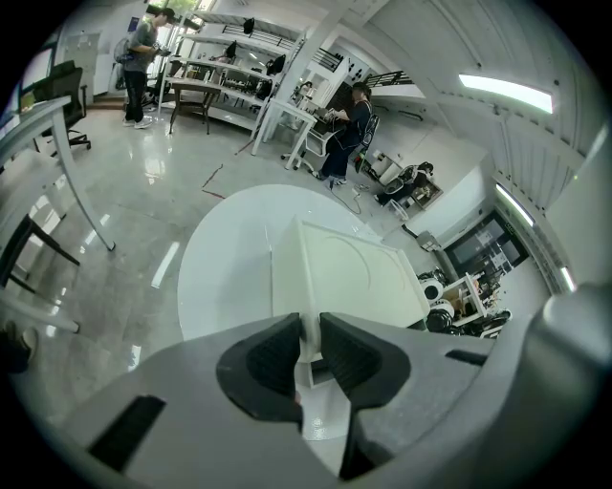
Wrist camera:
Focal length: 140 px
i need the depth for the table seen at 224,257 17.2 centimeters
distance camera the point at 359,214 219.6 centimeters
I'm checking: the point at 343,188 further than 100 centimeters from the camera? yes
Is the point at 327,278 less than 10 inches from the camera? yes
